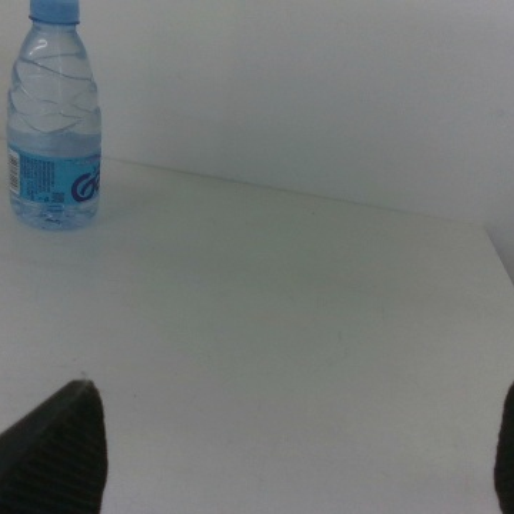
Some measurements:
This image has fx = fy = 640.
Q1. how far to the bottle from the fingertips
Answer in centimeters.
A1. 40 cm.

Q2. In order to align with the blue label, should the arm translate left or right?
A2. Left.

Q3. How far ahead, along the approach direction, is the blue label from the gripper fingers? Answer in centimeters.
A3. 37 cm.

